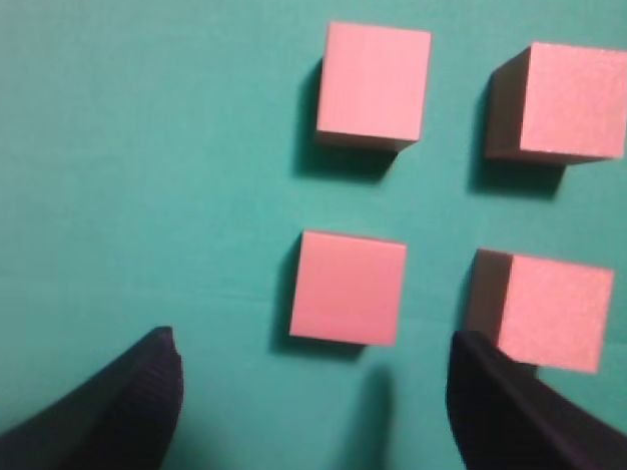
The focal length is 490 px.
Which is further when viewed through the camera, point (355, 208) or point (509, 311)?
point (355, 208)

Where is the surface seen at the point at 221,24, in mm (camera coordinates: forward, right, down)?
(163, -31, -71)

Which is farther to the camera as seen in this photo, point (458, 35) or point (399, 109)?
point (458, 35)

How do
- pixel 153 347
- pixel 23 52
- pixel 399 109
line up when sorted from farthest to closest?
1. pixel 23 52
2. pixel 399 109
3. pixel 153 347

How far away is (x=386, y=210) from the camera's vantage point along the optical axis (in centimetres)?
16.7

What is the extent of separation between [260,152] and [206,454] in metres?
0.10

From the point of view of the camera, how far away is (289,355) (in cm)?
16.9

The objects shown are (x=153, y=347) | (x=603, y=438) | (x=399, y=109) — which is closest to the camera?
(x=603, y=438)

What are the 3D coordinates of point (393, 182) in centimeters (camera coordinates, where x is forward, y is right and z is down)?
(16.6, 2.7, -1.8)

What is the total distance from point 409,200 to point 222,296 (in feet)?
0.23

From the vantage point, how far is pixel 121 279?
0.547 feet

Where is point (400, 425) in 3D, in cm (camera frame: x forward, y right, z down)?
(17.1, 2.9, 6.5)

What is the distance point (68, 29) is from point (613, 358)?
0.21 metres

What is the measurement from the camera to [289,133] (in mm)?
165

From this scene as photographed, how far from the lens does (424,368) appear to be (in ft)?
0.56

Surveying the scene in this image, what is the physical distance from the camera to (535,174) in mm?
167

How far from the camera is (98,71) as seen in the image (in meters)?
0.16

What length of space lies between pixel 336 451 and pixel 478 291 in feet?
0.24

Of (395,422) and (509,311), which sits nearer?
(509,311)

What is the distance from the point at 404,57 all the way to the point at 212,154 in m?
0.07

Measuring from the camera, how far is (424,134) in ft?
0.54

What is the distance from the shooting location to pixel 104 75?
164mm

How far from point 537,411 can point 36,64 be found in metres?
0.17
